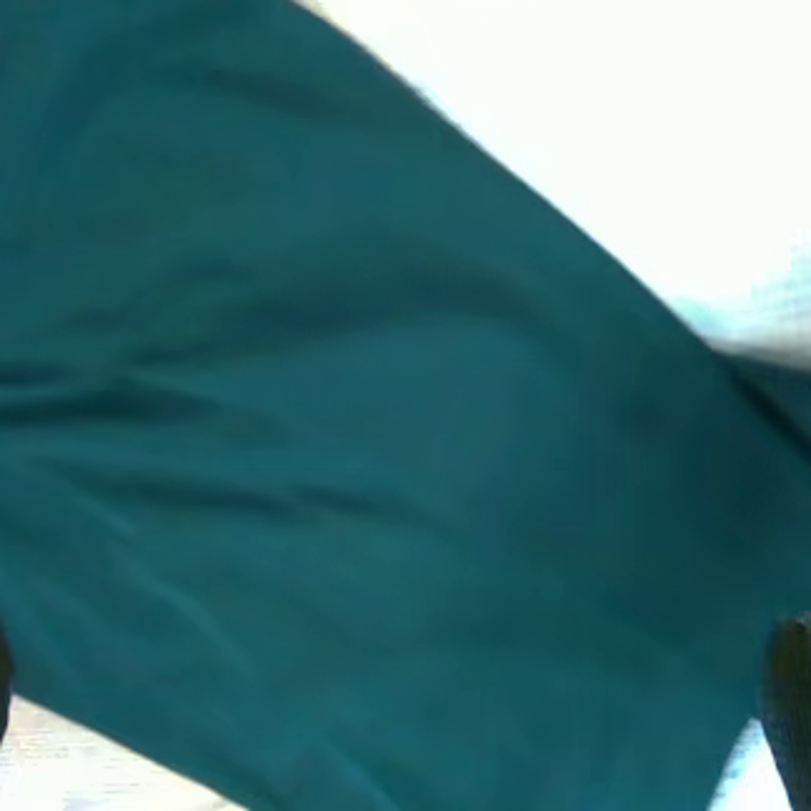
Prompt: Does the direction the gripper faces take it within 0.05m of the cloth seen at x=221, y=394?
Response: no

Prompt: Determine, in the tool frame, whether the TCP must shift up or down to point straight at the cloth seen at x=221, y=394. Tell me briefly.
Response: It's down in the gripper's frame.

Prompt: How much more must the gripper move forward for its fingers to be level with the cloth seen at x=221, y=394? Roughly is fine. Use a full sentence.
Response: Only counting the approach direction, the cloth seen at x=221, y=394 is forward of the fingertip plane by 25cm.

